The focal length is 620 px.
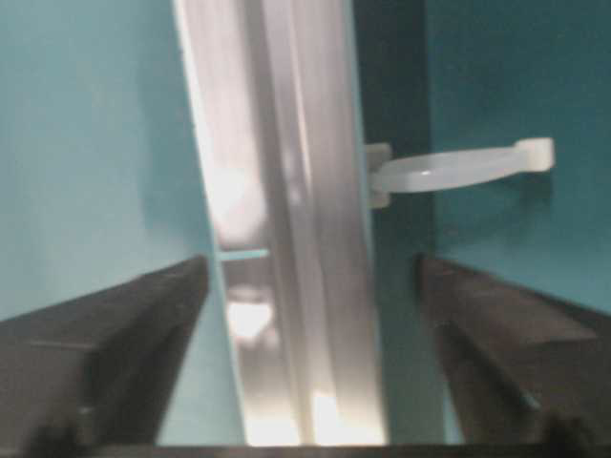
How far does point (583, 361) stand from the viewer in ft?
0.271

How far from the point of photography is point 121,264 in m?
0.180

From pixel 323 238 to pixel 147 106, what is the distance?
68 mm

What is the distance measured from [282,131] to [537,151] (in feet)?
0.260

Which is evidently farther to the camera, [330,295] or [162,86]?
[162,86]

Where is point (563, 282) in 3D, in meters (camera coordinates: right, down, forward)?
(0.077, 0.013, 0.183)

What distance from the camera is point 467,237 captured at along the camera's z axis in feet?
0.586

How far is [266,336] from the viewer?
13.5 cm

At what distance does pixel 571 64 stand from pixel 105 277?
14.1 cm

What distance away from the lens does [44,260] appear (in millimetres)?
179

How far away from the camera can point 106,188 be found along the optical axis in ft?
0.566

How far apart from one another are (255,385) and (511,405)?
0.054 meters

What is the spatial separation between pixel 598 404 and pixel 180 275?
8.6cm

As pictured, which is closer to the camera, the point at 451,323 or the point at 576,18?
the point at 451,323

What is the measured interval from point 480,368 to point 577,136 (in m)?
0.080

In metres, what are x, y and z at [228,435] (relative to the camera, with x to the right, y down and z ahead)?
(-0.023, 0.064, 0.199)

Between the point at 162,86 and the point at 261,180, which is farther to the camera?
the point at 162,86

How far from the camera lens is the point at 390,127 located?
0.167 metres

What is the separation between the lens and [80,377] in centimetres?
9.0

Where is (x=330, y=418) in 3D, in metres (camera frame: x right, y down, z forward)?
(0.007, 0.042, 0.143)

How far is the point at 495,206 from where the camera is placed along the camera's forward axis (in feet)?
0.576
